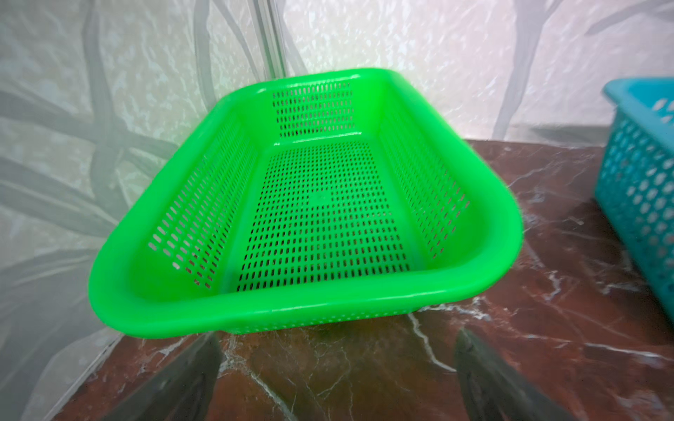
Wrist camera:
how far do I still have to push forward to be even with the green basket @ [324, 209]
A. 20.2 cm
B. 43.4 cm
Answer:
A. 20.2 cm
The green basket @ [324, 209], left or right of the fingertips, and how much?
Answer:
left 1.4 cm
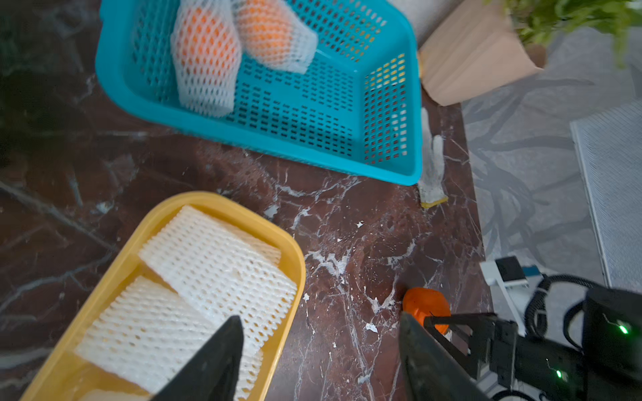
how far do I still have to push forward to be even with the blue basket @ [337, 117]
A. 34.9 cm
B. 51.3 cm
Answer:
A. 34.9 cm
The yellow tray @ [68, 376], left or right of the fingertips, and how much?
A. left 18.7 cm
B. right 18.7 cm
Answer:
A. left 18.7 cm
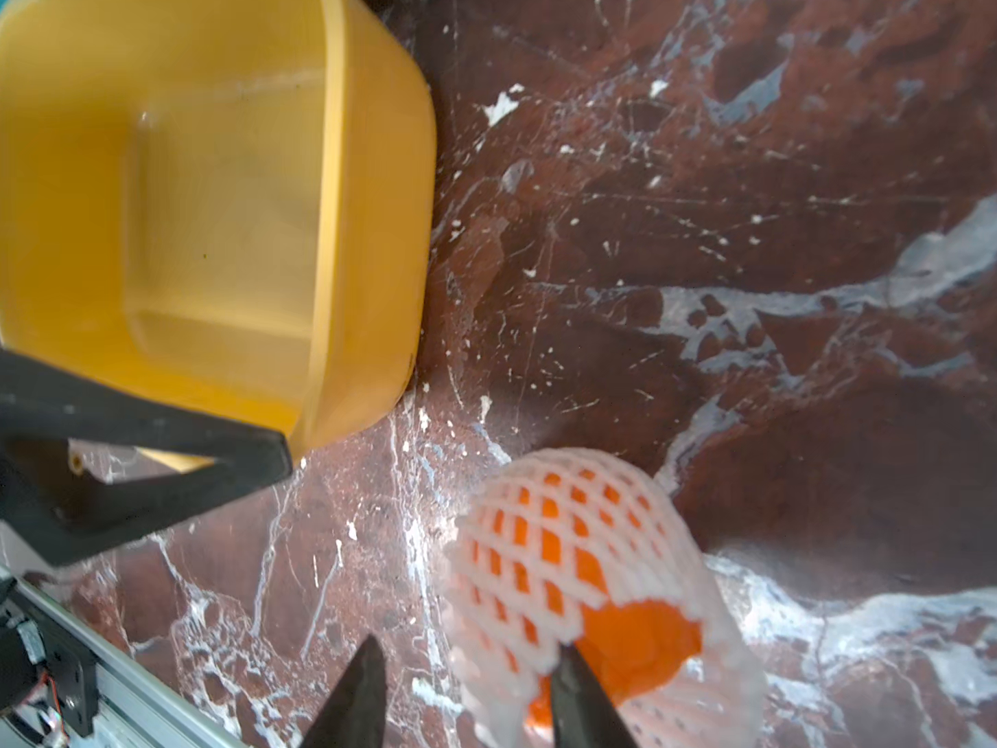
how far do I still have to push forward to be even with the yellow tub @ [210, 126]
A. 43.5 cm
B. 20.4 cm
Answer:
B. 20.4 cm
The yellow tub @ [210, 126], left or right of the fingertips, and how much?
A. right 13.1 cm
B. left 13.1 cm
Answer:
B. left 13.1 cm
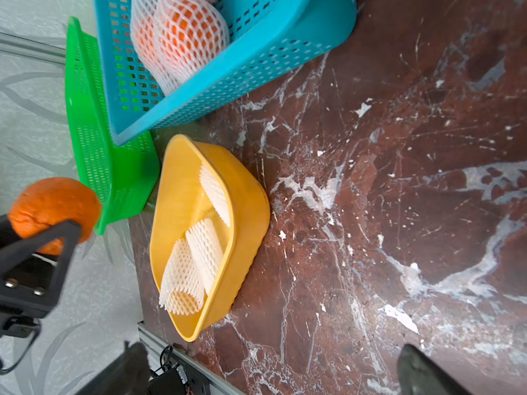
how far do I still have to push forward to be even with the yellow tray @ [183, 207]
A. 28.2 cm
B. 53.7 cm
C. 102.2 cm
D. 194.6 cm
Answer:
A. 28.2 cm
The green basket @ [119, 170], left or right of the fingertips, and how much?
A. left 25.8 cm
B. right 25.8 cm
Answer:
A. left 25.8 cm
